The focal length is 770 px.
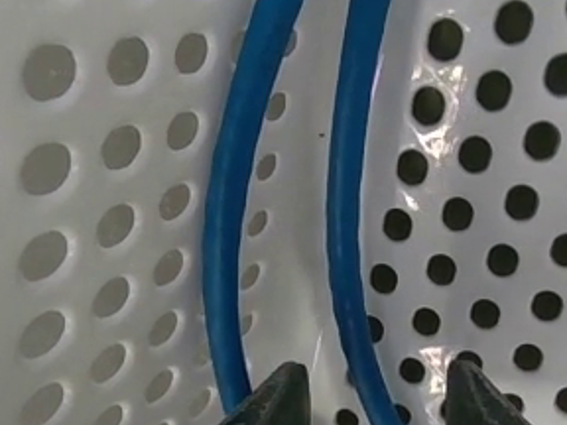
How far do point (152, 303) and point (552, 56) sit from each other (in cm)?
7.9

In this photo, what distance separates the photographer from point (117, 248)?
4.52 inches

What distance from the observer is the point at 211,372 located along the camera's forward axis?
0.151 meters

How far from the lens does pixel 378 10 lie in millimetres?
130

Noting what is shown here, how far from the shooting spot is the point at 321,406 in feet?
0.559

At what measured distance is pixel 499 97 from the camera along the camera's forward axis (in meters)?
0.136

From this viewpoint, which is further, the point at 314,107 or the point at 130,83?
the point at 314,107

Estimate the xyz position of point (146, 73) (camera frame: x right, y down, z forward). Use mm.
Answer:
(-18, -18, 107)

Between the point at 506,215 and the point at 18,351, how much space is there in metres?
0.086

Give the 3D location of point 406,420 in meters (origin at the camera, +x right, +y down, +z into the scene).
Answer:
(0.027, 0.045, 0.164)

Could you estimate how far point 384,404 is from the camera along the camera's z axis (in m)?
0.156

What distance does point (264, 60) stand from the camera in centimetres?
11.9

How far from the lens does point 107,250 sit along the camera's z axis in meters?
0.113

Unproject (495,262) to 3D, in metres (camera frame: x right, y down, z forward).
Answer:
(0.041, 0.010, 0.146)

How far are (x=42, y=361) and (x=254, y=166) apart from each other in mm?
50

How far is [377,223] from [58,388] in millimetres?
68

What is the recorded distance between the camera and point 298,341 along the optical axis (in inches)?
6.54

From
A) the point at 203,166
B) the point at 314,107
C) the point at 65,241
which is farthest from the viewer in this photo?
the point at 314,107

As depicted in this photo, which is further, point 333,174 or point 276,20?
point 333,174

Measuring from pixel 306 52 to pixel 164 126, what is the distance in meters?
0.038

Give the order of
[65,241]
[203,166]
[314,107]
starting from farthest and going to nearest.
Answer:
[314,107]
[203,166]
[65,241]

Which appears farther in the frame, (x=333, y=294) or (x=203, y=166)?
(x=333, y=294)
